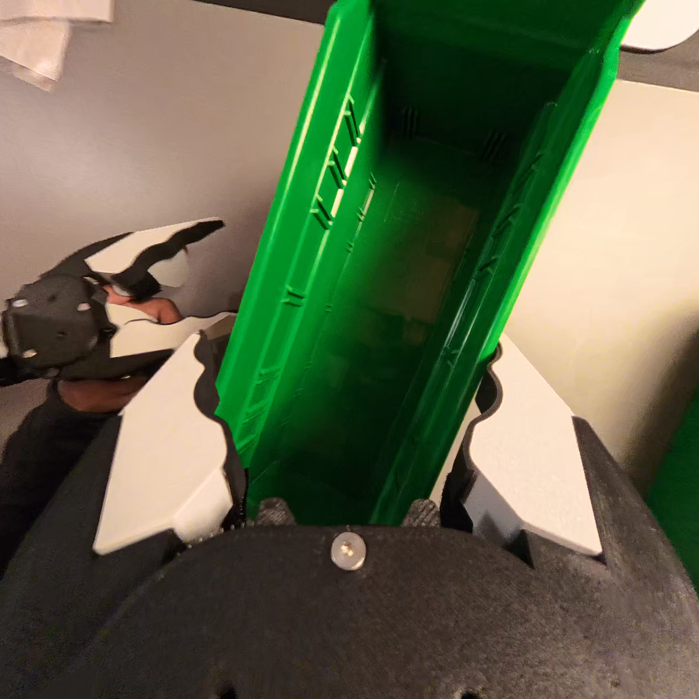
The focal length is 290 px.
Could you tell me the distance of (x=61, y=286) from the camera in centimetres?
20.7

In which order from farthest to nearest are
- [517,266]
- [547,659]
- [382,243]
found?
1. [382,243]
2. [517,266]
3. [547,659]

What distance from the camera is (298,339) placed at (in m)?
0.19

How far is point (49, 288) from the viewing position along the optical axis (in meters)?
0.21

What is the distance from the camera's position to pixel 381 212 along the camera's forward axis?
0.20 m

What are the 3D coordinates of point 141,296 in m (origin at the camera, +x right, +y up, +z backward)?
(-0.178, 0.046, -0.250)

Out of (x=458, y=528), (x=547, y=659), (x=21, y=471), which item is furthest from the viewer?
(x=21, y=471)

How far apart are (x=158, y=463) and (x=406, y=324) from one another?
16.8 cm

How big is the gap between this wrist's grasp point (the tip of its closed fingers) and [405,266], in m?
0.08

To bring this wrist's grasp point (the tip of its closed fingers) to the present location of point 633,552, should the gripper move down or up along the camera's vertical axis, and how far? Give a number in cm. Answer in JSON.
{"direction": "down", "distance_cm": 5.3}

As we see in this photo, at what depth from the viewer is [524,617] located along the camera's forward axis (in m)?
0.04

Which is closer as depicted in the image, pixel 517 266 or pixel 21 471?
pixel 517 266

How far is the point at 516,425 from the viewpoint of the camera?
81 mm

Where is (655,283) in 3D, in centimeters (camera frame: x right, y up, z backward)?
(24.5, 5.3, -23.4)

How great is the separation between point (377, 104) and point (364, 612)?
217mm

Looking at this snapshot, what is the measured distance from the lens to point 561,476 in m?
0.07

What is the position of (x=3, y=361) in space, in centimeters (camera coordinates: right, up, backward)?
(-22.3, -0.8, -19.0)

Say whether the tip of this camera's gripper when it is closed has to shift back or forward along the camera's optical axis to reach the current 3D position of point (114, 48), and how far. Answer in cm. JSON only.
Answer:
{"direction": "forward", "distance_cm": 15.1}

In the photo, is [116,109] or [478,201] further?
[116,109]

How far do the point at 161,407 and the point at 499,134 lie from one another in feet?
0.72

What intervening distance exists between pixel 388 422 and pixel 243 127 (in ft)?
1.01

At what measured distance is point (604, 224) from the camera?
23.8cm

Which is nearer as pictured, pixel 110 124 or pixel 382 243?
pixel 382 243

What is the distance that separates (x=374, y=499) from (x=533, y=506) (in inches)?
6.14

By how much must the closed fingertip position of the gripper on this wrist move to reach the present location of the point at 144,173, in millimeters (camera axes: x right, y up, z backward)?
(-214, 171, -156)

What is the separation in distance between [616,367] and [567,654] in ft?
0.92

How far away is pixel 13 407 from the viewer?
0.37 meters
